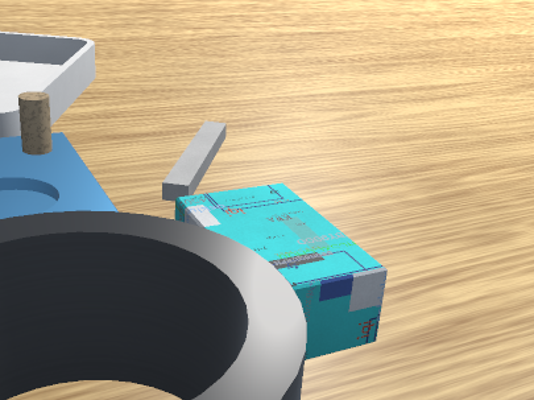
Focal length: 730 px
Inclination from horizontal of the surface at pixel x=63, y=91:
90°
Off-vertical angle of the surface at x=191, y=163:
89°
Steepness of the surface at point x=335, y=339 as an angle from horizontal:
90°
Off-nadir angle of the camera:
65°
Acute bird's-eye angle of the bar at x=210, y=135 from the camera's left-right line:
82°
